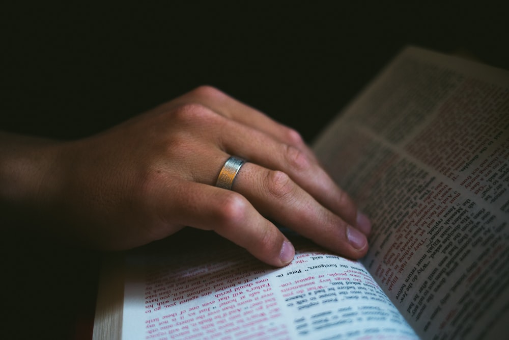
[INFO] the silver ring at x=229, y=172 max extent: 2.0 centimetres.
